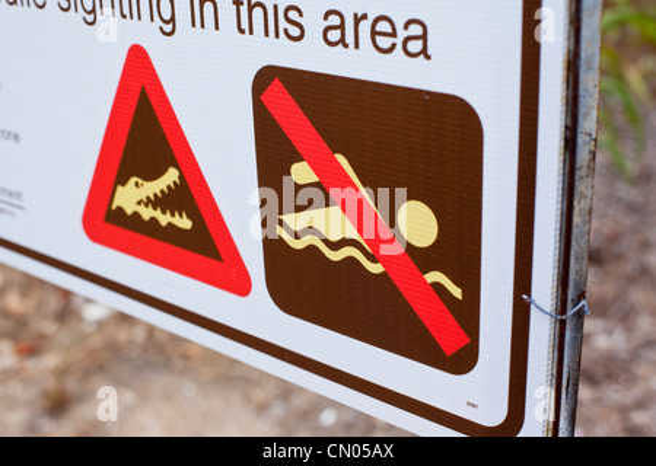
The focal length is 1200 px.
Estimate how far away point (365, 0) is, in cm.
67.5
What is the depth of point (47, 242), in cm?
96.2
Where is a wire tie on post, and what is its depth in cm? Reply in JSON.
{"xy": [556, 316], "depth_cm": 66.3}
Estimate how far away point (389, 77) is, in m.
0.676
